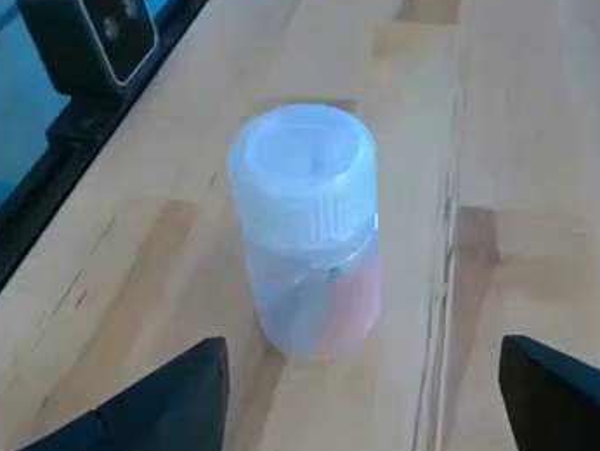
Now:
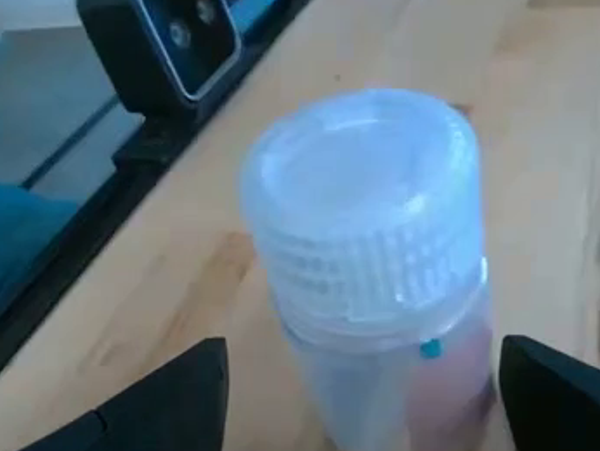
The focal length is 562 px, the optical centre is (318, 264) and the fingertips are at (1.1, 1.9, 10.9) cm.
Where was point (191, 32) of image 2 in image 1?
[119, 25]
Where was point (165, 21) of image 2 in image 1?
[99, 16]
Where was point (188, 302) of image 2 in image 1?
[140, 259]
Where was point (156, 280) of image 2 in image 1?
[110, 241]
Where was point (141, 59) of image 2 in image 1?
[79, 50]
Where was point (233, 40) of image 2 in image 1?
[152, 33]
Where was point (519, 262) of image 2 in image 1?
[394, 217]
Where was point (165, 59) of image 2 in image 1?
[100, 50]
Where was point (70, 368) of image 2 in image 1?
[46, 314]
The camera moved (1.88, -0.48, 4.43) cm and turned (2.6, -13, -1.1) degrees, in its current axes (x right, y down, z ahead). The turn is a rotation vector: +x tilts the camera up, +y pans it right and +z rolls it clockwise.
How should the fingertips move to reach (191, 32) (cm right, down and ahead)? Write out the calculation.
In image 1: (119, 25)
Lens distortion: small
With the camera's turn undone = (119, 25) rotated by (-2.6, 13, 1.1) degrees = (260, 63)
Shift in x = 260 - 191 = 69 px
Pixels from centre = 260 - 318 = -58 px
Depth = (focal length * move right - pixels from centre * move ahead) / shift = (562 * 1.88 - (-58) * 4.43) / 69 = (1056.56 - (-256.94)) / 69 = 1313.5 / 69 = 19.0 cm
Right of the camera = (x - centre x) * depth / focal length = (191 - 318) * 19.0 / 562 = -4.3 cm
Down from the camera = (y - centre y) * depth / focal length = (32 - 264) * 19.0 / 562 = -7.8 cm
From the fingertips = (right, down, depth) - fingertips = (-4.3, -7.8, 19.0) - (1.1, 1.9, 10.9) = (-5.4, -9.7, 8.1) cm
Is that point where the fingertips would close? no
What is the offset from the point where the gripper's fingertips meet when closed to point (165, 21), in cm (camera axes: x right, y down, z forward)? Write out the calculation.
In image 1: (99, 16)
Lens distortion: small
With the camera's turn undone = (99, 16) rotated by (-2.6, 13, 1.1) degrees = (243, 56)
Shift in x = 243 - 165 = 78 px
Pixels from centre = 243 - 318 = -75 px
Depth = (focal length * move right - pixels from centre * move ahead) / shift = (562 * 1.88 - (-75) * 4.43) / 78 = (1056.56 - (-332.25)) / 78 = 1388.81 / 78 = 17.8 cm
Right of the camera = (x - centre x) * depth / focal length = (165 - 318) * 17.8 / 562 = -4.8 cm
Down from the camera = (y - centre y) * depth / focal length = (21 - 264) * 17.8 / 562 = -7.7 cm
From the fingertips = (right, down, depth) - fingertips = (-4.8, -7.7, 17.8) - (1.1, 1.9, 10.9) = (-5.9, -9.6, 6.9) cm
Is that point where the fingertips would close? no
